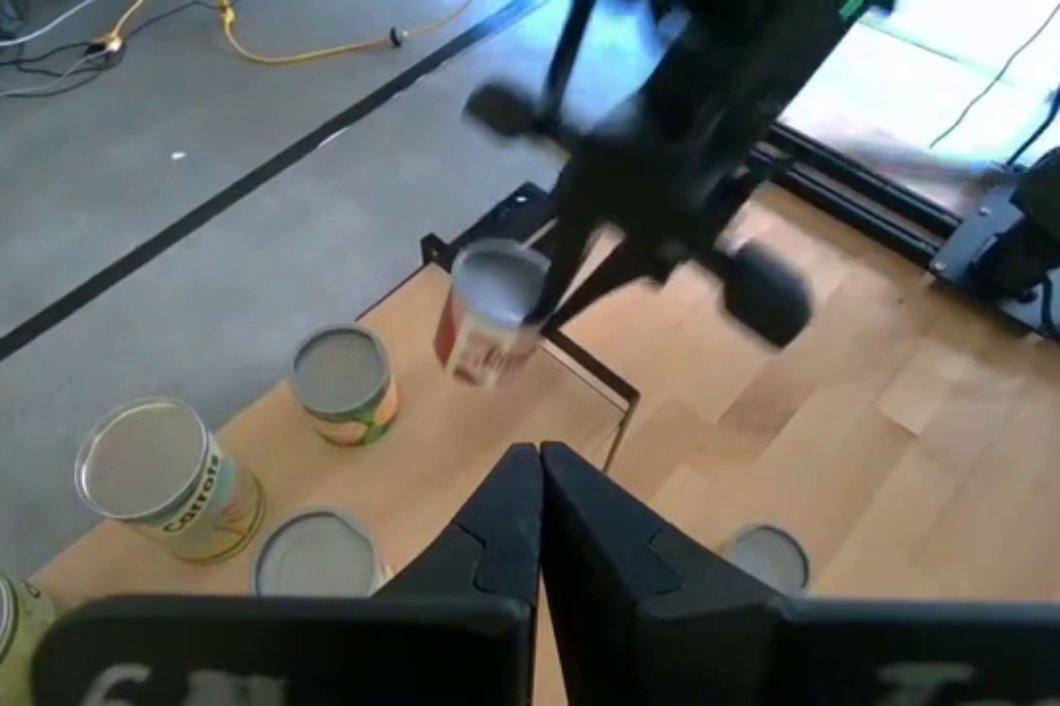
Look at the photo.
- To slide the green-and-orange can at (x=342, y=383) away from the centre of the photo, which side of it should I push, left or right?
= right
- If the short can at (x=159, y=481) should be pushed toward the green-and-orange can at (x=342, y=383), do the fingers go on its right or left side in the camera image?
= left
